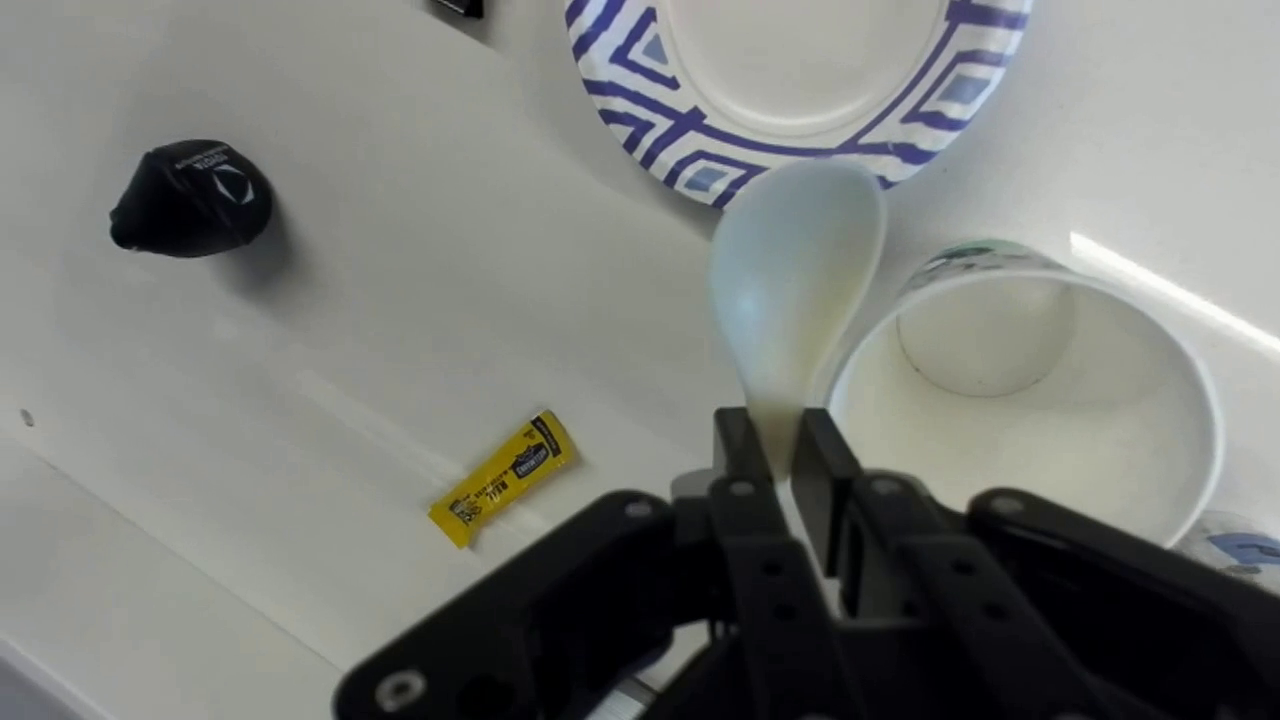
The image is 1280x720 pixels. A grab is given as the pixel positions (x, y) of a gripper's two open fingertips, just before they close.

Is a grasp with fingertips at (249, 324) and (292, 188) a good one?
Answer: No

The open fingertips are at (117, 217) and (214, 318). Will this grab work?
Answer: No

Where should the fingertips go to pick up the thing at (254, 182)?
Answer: [[174, 120], [227, 273]]

